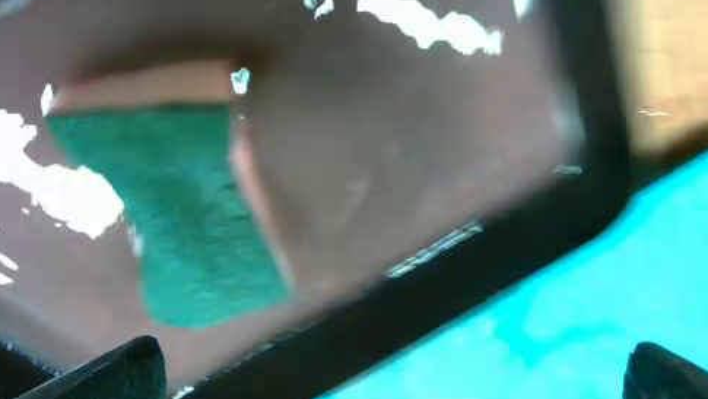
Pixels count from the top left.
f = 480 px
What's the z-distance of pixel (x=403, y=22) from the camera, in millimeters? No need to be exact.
The camera is separated from pixel (x=403, y=22) by 169mm.
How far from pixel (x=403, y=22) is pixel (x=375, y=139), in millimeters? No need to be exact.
Measured point to point, pixel (x=375, y=139) and pixel (x=403, y=22) are 47mm apart.
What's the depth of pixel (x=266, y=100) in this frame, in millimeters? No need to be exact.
Seen from the camera, pixel (x=266, y=100) lies at a depth of 175mm.
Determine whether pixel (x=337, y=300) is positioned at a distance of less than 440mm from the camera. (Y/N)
Y
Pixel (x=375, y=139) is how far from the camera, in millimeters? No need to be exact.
The camera is separated from pixel (x=375, y=139) by 193mm.
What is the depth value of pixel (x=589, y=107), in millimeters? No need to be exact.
The range from the camera to pixel (x=589, y=107) is 191mm.
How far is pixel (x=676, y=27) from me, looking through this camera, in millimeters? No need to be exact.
From the lens, pixel (x=676, y=27) is about 195mm away.
